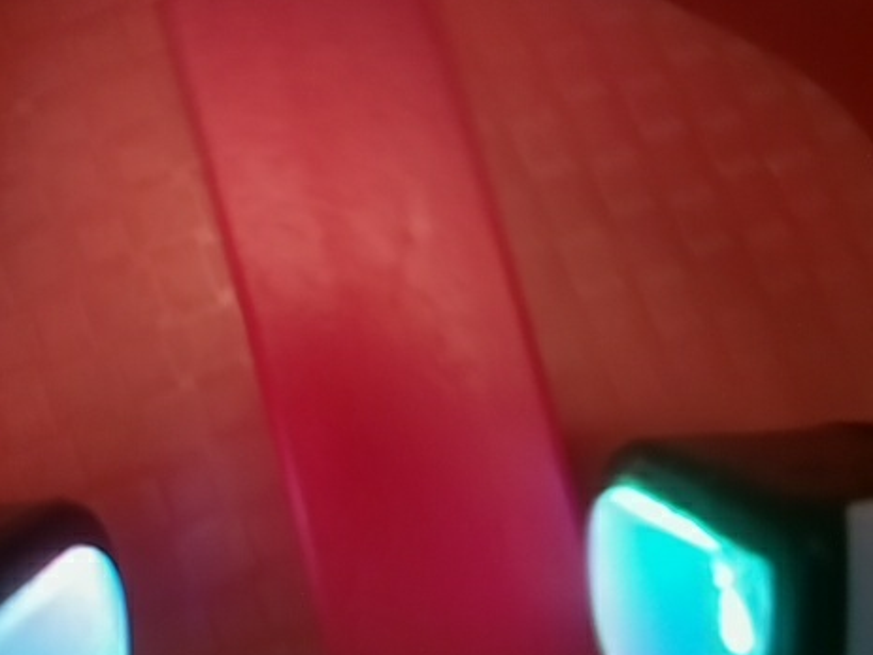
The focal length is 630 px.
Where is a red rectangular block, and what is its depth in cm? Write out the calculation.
Pixel: (396, 363)
Edge pixels: (267, 402), (526, 336)
Span in pixels = sqrt((526 - 267)^2 + (402 - 336)^2) = 267 px
Actual span ≈ 3.5 cm
Depth = focal length * actual span / span in pixels = 630 * 3.5 / 267 = 8.3 cm
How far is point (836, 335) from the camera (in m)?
0.08
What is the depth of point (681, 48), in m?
0.08
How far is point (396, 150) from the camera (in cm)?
8.3
